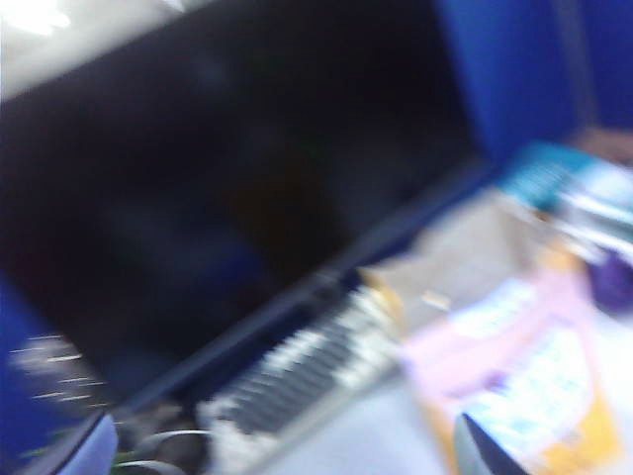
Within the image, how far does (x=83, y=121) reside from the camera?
45.0 centimetres

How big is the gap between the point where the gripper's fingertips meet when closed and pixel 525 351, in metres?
0.301

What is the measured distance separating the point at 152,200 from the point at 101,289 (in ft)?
0.380

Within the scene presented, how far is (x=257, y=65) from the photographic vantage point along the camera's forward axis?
1.652 ft

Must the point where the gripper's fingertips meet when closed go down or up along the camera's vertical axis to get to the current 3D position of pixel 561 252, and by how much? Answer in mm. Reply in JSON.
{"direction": "up", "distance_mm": 28}

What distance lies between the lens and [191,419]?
655mm

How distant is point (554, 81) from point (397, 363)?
63.7cm

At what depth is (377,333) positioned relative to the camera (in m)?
0.684

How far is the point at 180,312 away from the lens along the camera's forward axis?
0.550 metres

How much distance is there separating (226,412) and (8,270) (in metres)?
0.357

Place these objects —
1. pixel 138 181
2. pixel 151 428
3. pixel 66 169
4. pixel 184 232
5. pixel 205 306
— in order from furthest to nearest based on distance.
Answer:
pixel 151 428, pixel 205 306, pixel 184 232, pixel 138 181, pixel 66 169

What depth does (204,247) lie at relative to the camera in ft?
1.768

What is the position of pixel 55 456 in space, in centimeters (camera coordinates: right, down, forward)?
(-4.6, 3.7, 7.7)

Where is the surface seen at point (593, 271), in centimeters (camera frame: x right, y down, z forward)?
(35.7, 4.4, 59.8)

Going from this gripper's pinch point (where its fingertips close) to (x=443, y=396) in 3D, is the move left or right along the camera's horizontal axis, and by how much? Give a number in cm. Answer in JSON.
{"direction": "right", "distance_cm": 10.0}

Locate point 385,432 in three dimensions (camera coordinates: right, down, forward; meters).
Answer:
(0.079, 0.254, 0.589)

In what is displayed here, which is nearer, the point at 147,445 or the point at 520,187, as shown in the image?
the point at 147,445

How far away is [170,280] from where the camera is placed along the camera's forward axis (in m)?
0.534

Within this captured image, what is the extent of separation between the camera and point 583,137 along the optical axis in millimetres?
950

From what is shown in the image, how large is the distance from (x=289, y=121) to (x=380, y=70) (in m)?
0.136

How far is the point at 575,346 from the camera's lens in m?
0.367

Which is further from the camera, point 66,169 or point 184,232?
point 184,232

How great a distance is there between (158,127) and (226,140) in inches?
2.89

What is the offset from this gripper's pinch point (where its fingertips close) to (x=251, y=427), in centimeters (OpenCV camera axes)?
(-9.4, 23.0, 54.2)

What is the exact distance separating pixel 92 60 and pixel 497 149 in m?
0.714

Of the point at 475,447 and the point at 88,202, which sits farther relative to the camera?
the point at 88,202

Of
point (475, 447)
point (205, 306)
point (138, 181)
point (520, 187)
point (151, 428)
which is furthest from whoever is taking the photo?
point (520, 187)
